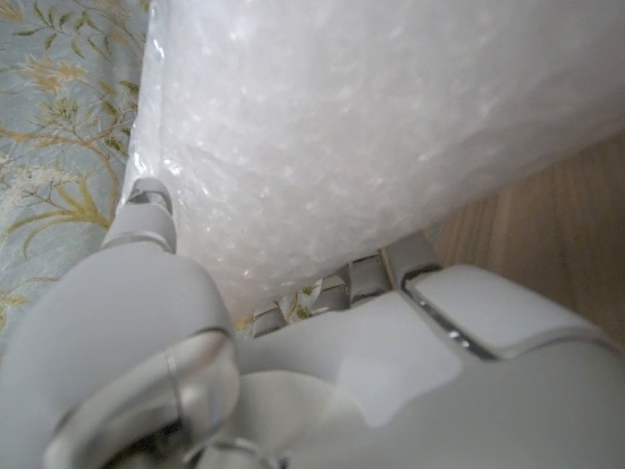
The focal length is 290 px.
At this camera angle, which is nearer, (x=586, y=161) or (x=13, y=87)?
(x=586, y=161)

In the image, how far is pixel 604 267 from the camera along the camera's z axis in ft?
0.555

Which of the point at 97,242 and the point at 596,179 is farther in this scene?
the point at 97,242

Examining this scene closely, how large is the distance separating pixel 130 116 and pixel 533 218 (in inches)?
24.16

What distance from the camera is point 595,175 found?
0.732 ft

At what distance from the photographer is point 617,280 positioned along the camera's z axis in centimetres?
15.9

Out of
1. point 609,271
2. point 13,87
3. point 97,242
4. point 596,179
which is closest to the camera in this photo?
point 609,271

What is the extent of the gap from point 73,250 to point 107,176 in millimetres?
134

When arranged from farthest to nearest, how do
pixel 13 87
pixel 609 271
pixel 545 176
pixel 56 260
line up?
pixel 13 87 → pixel 56 260 → pixel 545 176 → pixel 609 271

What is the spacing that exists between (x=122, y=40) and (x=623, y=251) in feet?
2.782

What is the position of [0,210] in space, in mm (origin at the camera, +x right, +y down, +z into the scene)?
(-406, -29, 336)

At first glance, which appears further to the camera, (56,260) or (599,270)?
(56,260)

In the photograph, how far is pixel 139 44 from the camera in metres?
0.652

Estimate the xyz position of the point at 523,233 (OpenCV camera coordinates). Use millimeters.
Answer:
(153, -1, 238)

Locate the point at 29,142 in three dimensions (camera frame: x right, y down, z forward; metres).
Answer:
(-0.430, -0.130, 0.401)

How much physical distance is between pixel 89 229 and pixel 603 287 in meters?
0.508

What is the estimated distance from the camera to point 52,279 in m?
0.326

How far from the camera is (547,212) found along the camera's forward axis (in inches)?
9.19

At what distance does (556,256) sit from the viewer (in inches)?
7.76

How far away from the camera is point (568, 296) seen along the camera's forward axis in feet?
0.566

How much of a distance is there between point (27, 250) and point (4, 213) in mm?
61

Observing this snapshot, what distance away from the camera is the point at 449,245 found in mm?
311

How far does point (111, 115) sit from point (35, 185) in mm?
188
